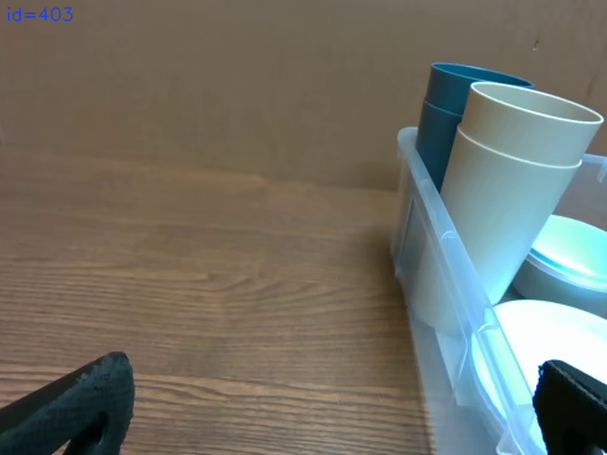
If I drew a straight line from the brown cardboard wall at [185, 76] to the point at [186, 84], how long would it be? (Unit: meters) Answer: about 0.010 metres
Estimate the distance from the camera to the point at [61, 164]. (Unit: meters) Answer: about 0.579 metres
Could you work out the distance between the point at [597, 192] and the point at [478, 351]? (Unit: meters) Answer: about 0.384 metres
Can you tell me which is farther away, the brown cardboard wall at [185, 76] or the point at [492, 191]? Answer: the brown cardboard wall at [185, 76]
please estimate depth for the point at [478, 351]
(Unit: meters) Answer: about 0.176 metres
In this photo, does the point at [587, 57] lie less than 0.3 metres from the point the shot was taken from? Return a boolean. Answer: false
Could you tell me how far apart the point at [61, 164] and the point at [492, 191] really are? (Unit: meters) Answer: about 0.550 metres
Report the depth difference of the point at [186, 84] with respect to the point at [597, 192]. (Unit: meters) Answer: about 0.118 metres
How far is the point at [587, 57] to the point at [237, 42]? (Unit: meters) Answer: about 0.464 metres
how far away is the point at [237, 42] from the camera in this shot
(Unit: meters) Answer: about 0.530 metres
